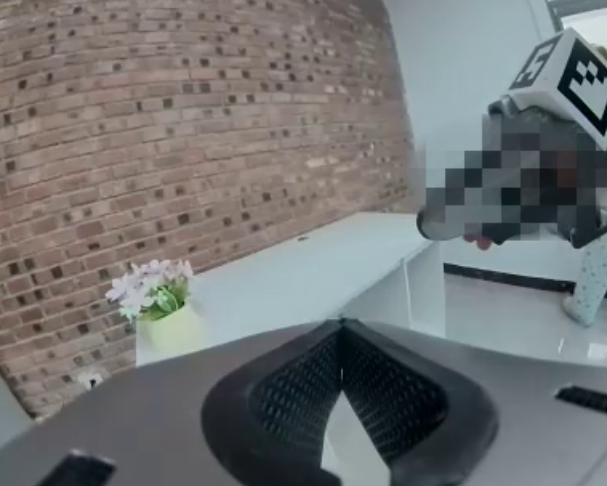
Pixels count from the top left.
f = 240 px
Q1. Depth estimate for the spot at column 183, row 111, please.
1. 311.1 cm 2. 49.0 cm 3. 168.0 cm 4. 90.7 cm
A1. 4

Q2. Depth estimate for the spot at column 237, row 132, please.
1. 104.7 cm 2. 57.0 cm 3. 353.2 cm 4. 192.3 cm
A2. 1

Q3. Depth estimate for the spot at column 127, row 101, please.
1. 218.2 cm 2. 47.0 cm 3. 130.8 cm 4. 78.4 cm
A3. 4

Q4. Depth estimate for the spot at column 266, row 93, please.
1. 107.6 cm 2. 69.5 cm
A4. 1

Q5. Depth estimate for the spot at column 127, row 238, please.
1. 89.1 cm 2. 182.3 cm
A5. 1

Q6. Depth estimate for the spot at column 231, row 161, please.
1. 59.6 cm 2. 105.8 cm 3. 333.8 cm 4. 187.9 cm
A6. 2

